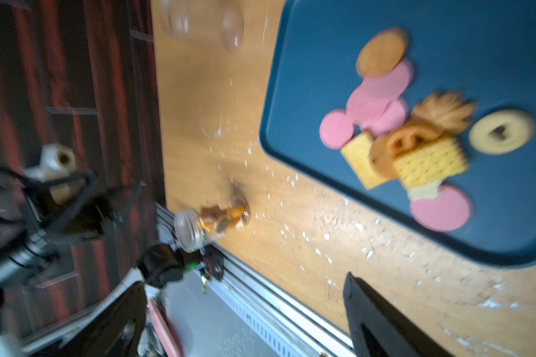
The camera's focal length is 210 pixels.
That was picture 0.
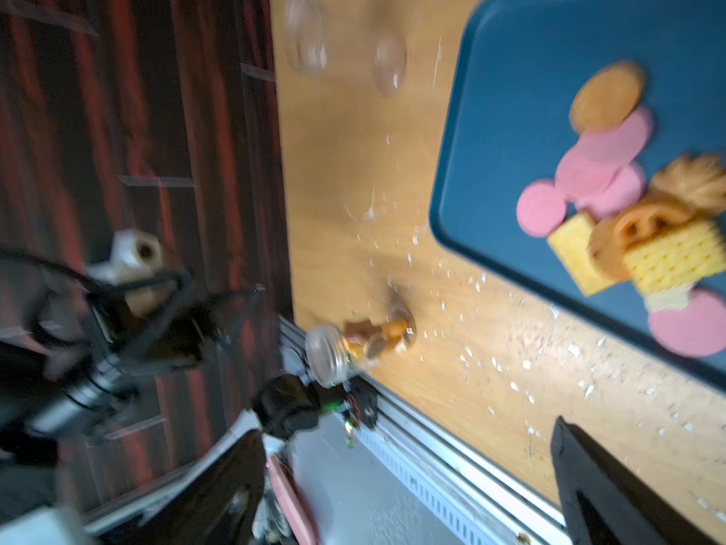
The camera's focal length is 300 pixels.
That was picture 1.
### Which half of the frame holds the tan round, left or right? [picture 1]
Right.

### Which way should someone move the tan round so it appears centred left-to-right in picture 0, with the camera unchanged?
Left.

